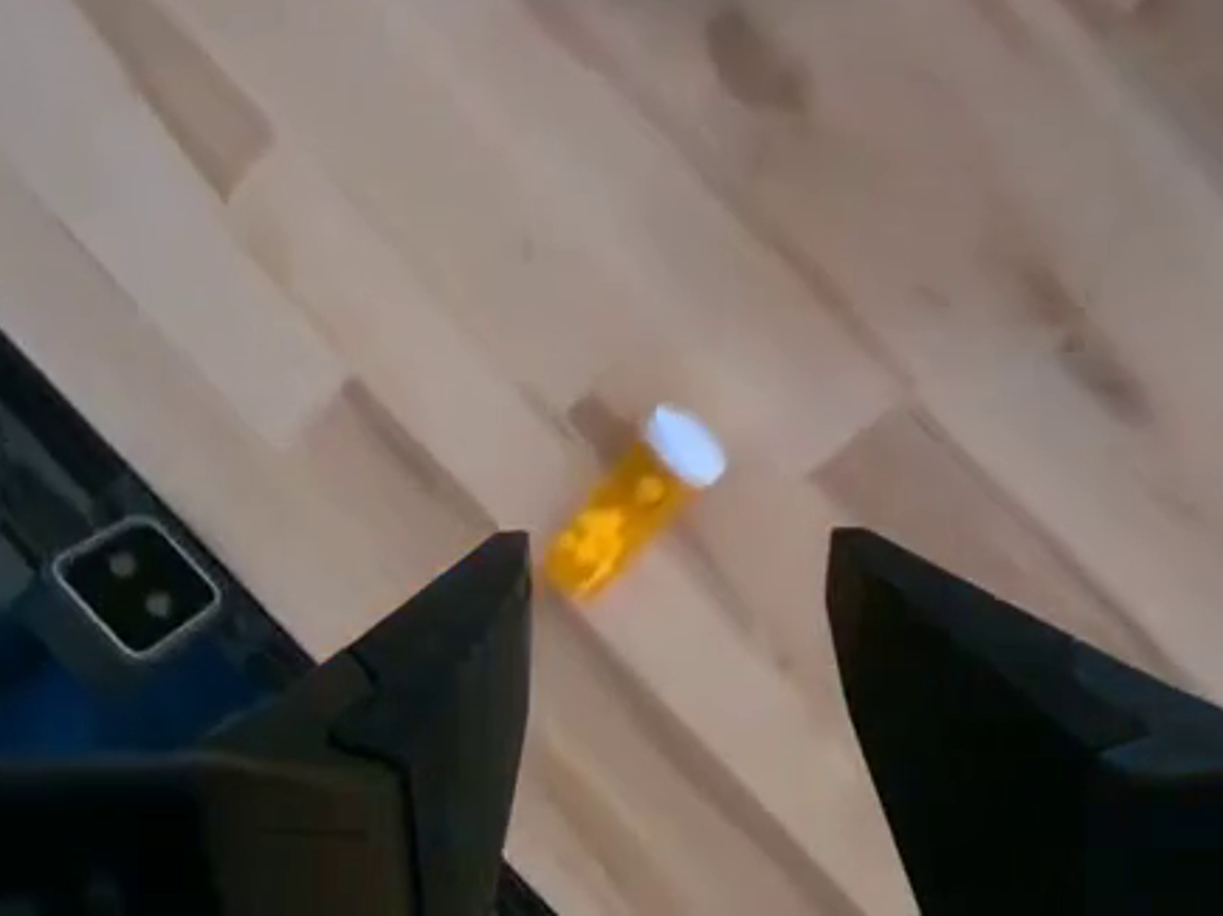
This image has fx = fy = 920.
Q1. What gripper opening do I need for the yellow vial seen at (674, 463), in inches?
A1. It's about 1 inch across.

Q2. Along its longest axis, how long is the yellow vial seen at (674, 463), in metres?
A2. I'd put the yellow vial seen at (674, 463) at 0.07 metres.

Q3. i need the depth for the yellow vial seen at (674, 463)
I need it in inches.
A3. Close to 11 inches.

